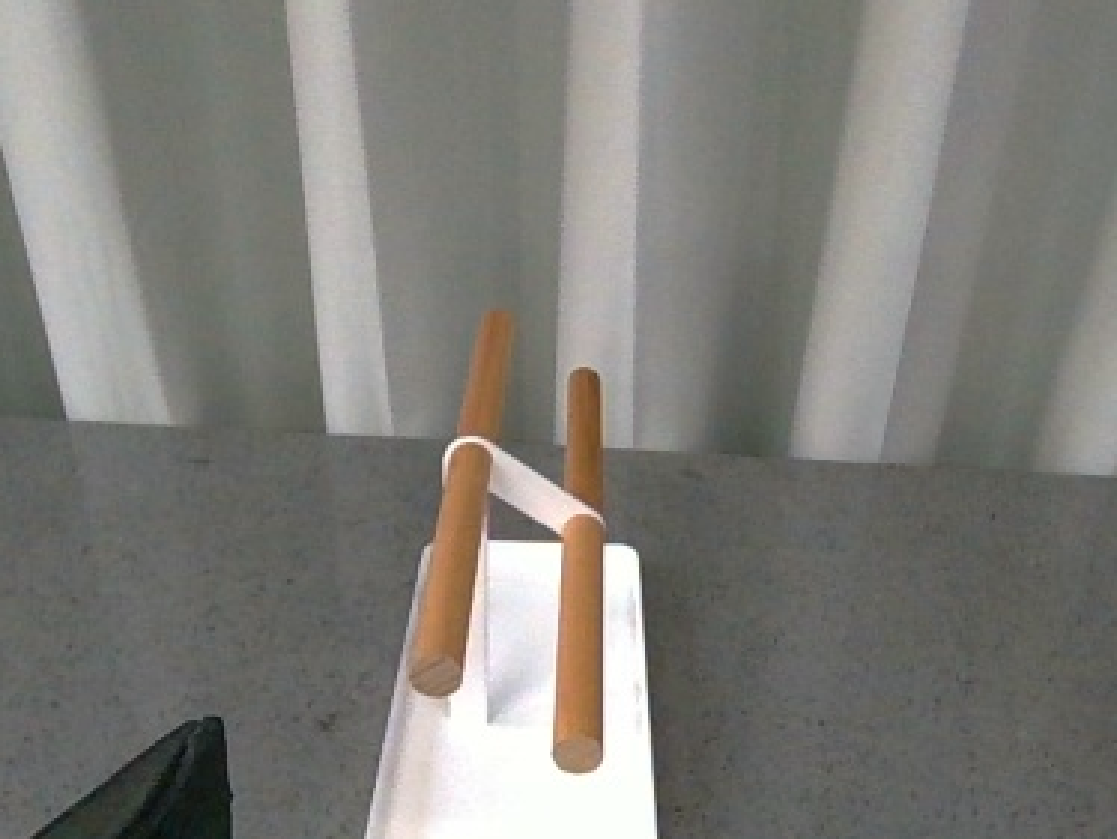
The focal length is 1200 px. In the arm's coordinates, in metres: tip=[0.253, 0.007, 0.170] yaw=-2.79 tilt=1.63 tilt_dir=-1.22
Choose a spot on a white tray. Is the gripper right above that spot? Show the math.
White tray: pixel (512, 831)
Going straight down, the gripper lands: below the picture
Offset right in the picture ≈ -0.032 m
Offset up in the picture ≈ 0.265 m
Picture right, in the arm's axes = (cos(yaw), sin(yaw)) = (cos(-2.79), sin(-2.79)) = (-0.939, -0.344)
Picture up, in the arm's axes = (-sin(yaw), cos(yaw)) = (0.344, -0.939)
Move = offset right × picture right + offset up × picture up = -0.032 × (-0.939, -0.344) + 0.265 × (0.344, -0.939) = (0.121, -0.238) m
Goal = tip + move = (0.253, 0.007) + (0.121, -0.238) = (0.374, -0.231) m
Distance to move = √(0.121² + (-0.238)²) = 0.267 m
Lined up (within 0.02 m)? 0.267 ≥ 0.02, so no
